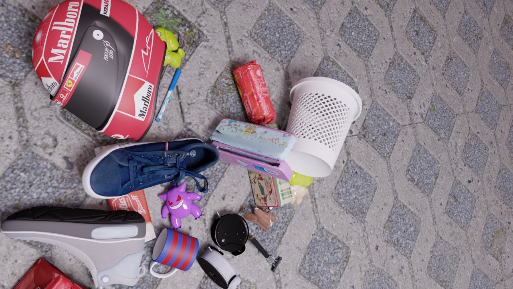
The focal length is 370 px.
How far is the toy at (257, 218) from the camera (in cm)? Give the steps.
Edges: (243, 214), (268, 230)
Actual size across the line of sight ≈ 7.5 cm
Apparent size = sqrt((268 - 243)^2 + (230 - 214)^2) = 30 px
Depth = focal length * actual size / apparent size = 370 * 7.5 / 30 = 92.5 cm
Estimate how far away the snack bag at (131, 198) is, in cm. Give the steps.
Edges: (95, 148), (153, 239)
Actual size across the line of sight ≈ 23.1 cm
Apparent size = sqrt((153 - 95)^2 + (239 - 148)^2) = 108 px
Depth = focal length * actual size / apparent size = 370 * 23.1 / 108 = 79.1 cm
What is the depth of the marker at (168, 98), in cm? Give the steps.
Edges: (179, 68), (157, 121)
Actual size across the line of sight ≈ 13.7 cm
Apparent size = sqrt((179 - 157)^2 + (121 - 68)^2) = 57 px
Depth = focal length * actual size / apparent size = 370 * 13.7 / 57 = 88.9 cm
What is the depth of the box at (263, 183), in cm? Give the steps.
Edges: (264, 124), (282, 205)
Actual size across the line of sight ≈ 20.9 cm
Apparent size = sqrt((282 - 264)^2 + (205 - 124)^2) = 83 px
Depth = focal length * actual size / apparent size = 370 * 20.9 / 83 = 93.2 cm
